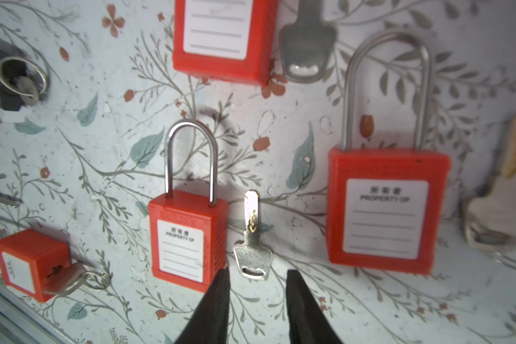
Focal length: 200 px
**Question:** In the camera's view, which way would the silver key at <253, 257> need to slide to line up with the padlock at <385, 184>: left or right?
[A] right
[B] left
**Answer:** A

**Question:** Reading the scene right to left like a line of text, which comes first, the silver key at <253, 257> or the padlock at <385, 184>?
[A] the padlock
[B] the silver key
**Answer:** A

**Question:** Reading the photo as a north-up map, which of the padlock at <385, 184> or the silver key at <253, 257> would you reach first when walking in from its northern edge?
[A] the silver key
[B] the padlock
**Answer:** B

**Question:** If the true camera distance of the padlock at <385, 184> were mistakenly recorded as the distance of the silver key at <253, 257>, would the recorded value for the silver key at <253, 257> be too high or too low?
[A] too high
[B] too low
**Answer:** B

